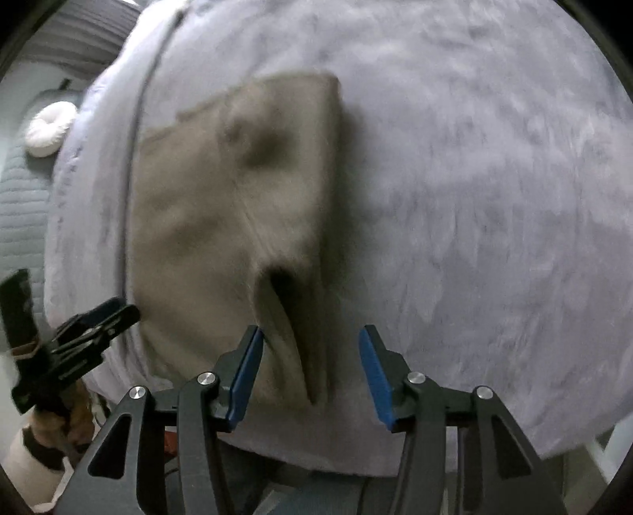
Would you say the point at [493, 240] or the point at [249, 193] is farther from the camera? the point at [249, 193]
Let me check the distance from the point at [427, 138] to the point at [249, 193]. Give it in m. 0.120 m
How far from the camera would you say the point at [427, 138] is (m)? 0.129 m
